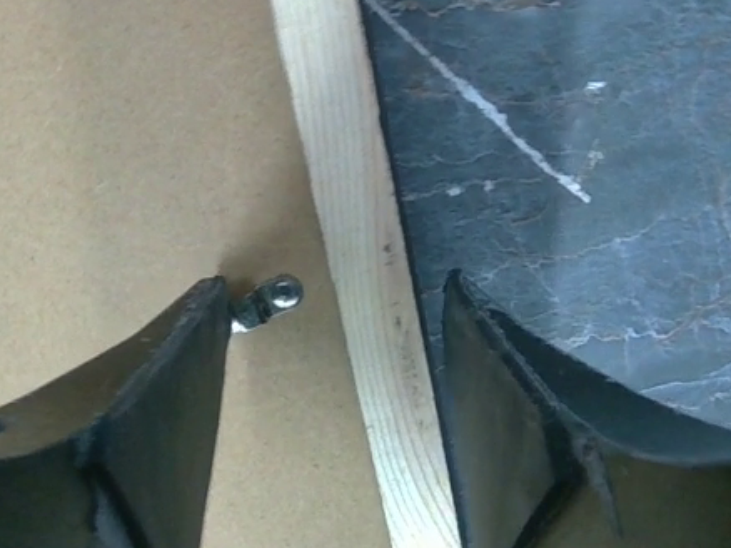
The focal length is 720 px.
Question: left or right to line up w/ the small metal clip @ (276, 296)? Return JSON.
Answer: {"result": "left"}

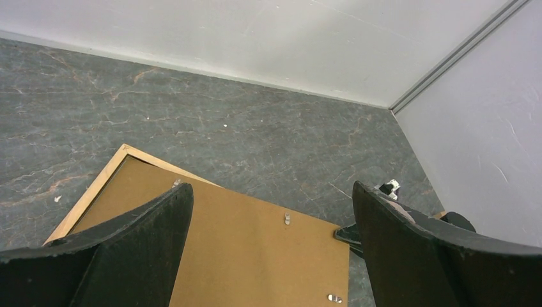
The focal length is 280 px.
Question: left or right to line up w/ the brown backing board @ (258, 262)? Return JSON.
Answer: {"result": "left"}

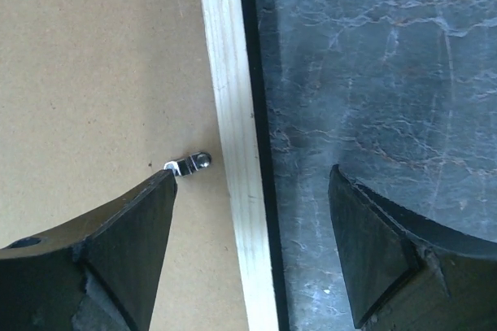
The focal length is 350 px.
Question: left or right to line up w/ the small metal clip @ (185, 166)? Return JSON.
Answer: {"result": "left"}

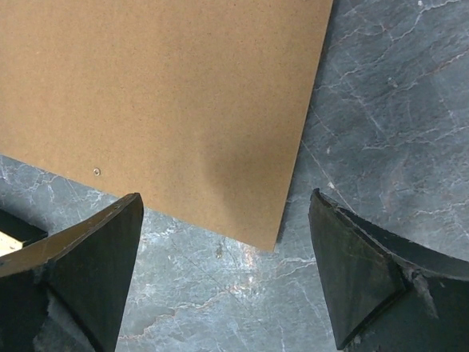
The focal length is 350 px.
Question: left or right to line up w/ the brown backing board @ (129, 72)? Return JSON.
Answer: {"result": "left"}

